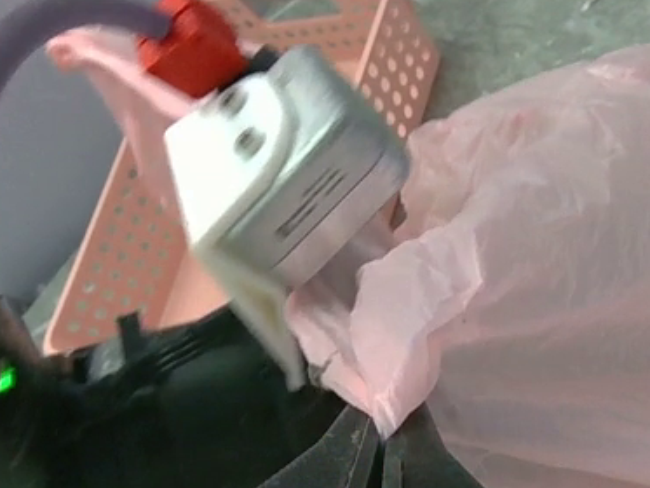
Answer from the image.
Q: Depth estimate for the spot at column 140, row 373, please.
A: Its depth is about 18.6 centimeters.
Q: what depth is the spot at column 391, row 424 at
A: Depth: 11.6 centimeters.
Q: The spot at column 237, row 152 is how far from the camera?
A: 16.3 centimeters, roughly.
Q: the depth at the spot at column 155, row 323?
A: I'd say 60.4 centimeters.
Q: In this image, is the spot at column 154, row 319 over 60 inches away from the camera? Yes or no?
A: no
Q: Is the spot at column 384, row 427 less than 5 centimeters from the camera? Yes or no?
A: no
